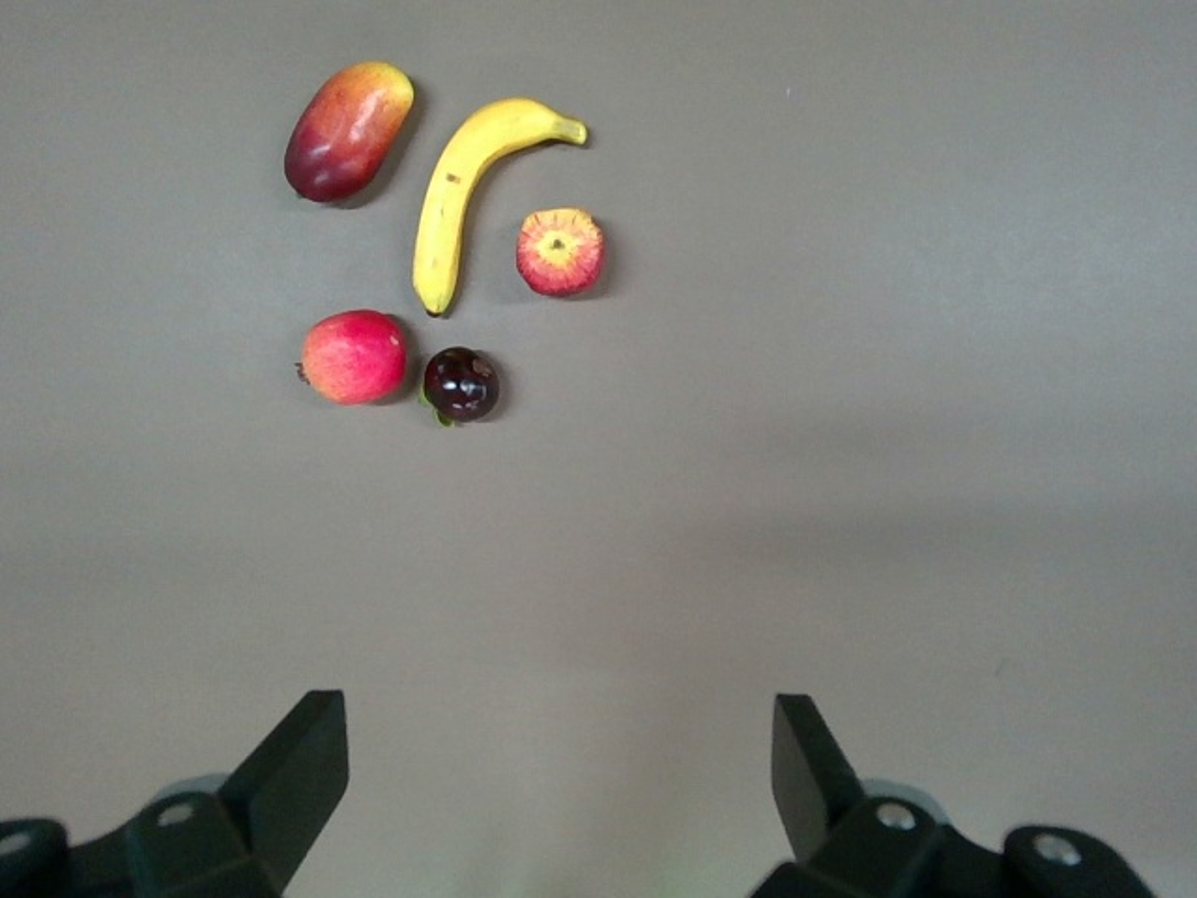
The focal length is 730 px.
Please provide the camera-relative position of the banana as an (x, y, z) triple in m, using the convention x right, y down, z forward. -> (-0.067, -0.258, 0.556)
